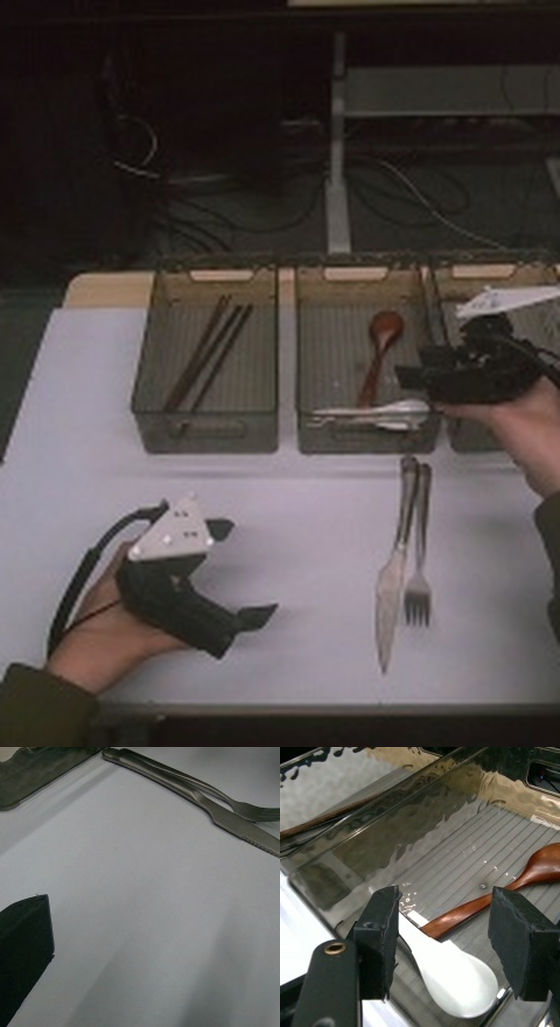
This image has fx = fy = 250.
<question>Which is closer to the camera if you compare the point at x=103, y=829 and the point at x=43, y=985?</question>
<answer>Of the point at x=43, y=985 and the point at x=103, y=829, the one nearer the lens is the point at x=43, y=985.</answer>
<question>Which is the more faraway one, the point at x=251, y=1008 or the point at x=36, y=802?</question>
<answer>Of the pair the point at x=251, y=1008 and the point at x=36, y=802, the one farther out is the point at x=36, y=802.</answer>
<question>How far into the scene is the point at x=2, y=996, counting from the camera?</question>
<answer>Measured from the camera, the point at x=2, y=996 is 6.4 centimeters away.</answer>
